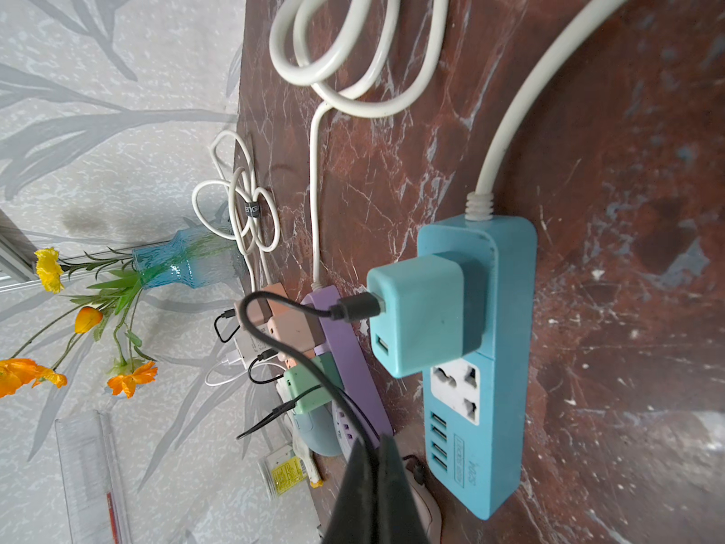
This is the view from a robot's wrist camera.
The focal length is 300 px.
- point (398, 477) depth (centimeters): 7.4
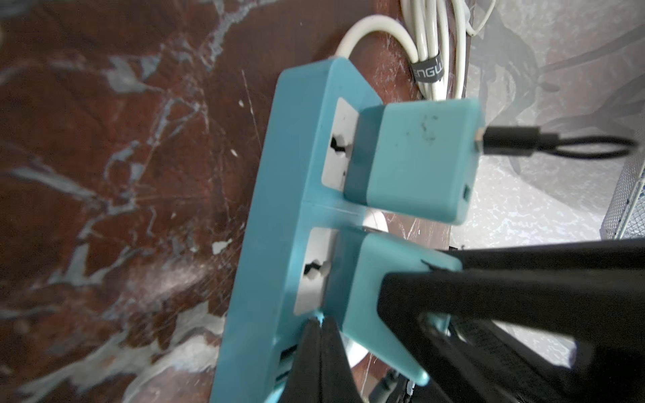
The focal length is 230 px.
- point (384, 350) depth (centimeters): 8.3
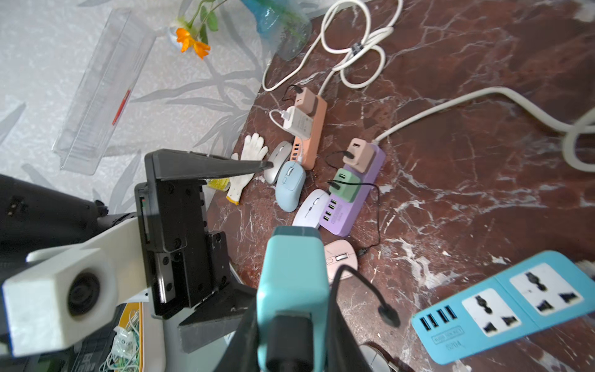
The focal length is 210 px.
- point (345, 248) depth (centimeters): 35.1
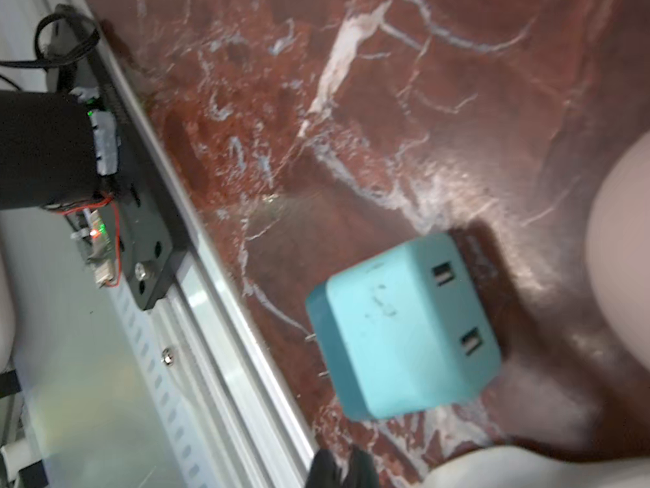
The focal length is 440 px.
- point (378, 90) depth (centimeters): 14.0
